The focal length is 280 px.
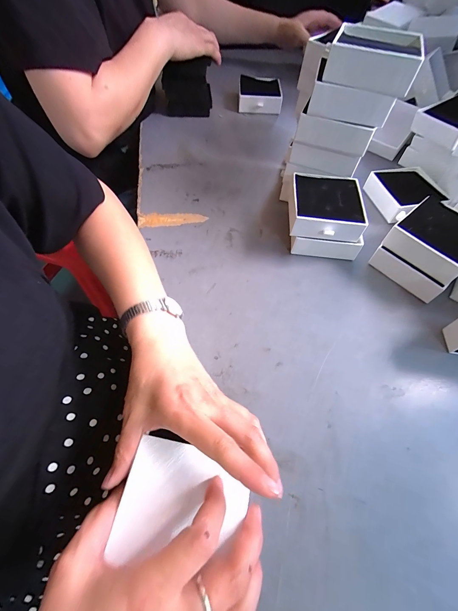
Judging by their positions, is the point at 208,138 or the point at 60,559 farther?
the point at 208,138

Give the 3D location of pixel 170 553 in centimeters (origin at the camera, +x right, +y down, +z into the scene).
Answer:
(-3.4, 14.3, 15.8)

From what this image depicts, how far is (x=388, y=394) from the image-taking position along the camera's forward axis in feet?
0.94

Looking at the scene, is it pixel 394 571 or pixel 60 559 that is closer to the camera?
pixel 60 559

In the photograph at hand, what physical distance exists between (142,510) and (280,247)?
1.084ft

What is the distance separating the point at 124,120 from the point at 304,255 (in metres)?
0.33

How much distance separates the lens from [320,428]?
26.6cm

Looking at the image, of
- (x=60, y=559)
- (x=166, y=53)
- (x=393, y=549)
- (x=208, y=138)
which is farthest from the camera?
(x=208, y=138)

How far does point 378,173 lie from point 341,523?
0.48 m

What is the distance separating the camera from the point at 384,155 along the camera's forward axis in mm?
522

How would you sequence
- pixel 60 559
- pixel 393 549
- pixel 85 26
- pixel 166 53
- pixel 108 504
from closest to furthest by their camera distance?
pixel 60 559 → pixel 108 504 → pixel 393 549 → pixel 85 26 → pixel 166 53

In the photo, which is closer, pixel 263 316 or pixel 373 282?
pixel 263 316

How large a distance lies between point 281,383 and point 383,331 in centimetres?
14.3

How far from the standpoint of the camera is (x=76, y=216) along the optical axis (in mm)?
279

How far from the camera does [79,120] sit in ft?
1.21

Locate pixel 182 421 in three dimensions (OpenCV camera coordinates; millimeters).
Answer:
(-34, 84, 201)

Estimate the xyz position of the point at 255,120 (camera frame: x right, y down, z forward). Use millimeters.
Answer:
(59, -403, 600)

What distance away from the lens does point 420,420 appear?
0.909ft

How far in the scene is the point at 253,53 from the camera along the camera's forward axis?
0.82 m

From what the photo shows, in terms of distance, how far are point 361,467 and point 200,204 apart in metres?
0.39

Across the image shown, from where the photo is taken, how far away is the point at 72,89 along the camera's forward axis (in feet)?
1.14

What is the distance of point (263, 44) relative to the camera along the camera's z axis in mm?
780

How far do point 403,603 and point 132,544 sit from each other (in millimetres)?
203
